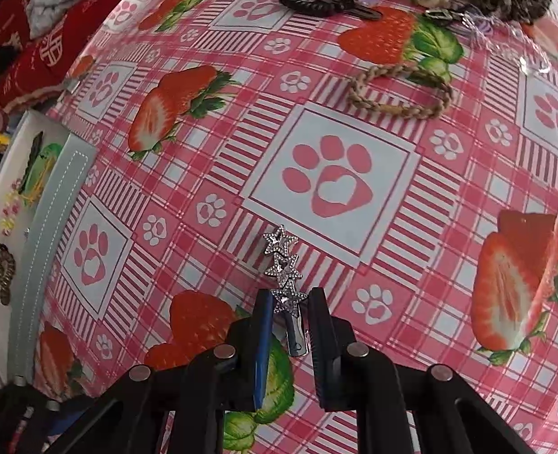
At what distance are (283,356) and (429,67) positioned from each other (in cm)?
19.0

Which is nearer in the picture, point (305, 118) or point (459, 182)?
point (459, 182)

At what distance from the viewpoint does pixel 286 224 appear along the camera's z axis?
0.455ft

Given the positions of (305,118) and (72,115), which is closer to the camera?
(305,118)

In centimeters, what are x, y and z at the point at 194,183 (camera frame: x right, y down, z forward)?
(-5.0, -2.6, 15.9)

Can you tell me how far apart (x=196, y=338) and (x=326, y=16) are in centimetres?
23.6

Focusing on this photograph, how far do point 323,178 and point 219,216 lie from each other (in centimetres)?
5.9

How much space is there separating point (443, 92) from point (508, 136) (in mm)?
48

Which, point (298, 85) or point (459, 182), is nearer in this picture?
point (459, 182)

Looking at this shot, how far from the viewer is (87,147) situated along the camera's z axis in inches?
7.17

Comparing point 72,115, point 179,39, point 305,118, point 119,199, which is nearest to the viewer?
point 305,118

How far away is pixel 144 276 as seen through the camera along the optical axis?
0.155 meters

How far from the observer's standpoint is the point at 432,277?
115mm

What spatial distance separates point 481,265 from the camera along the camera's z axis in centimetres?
10.9

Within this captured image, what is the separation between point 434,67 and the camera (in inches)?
5.35

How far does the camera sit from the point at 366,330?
4.65 inches

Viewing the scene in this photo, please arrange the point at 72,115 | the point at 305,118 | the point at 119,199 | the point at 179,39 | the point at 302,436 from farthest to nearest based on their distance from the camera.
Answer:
the point at 72,115 > the point at 179,39 > the point at 119,199 > the point at 305,118 > the point at 302,436

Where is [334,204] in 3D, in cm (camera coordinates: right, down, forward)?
(2.7, -1.1, 13.5)

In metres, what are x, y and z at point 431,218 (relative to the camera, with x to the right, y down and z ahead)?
(0.074, -0.004, 0.121)

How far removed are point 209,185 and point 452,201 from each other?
0.132 metres

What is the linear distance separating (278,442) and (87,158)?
243 millimetres

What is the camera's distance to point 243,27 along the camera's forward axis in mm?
182

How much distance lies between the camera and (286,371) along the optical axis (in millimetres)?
123
